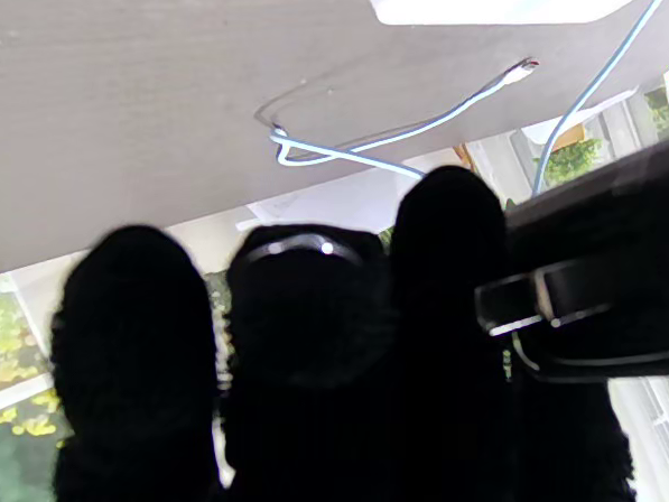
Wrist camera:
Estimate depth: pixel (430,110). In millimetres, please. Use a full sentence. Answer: The distance between the lens and pixel (430,110) is 436 mm.
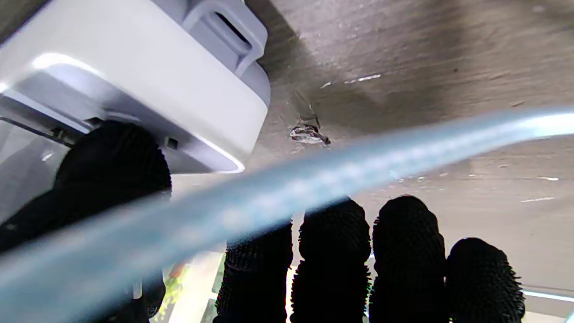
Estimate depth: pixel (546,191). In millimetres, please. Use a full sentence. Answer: The distance between the lens and pixel (546,191) is 110 mm.
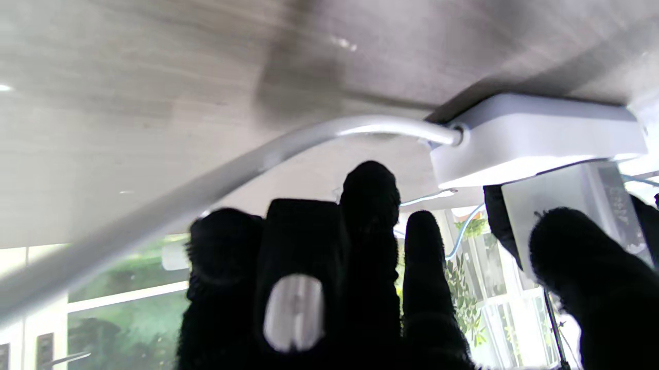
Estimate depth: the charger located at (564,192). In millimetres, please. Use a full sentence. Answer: The distance between the lens and the charger located at (564,192) is 138 mm.
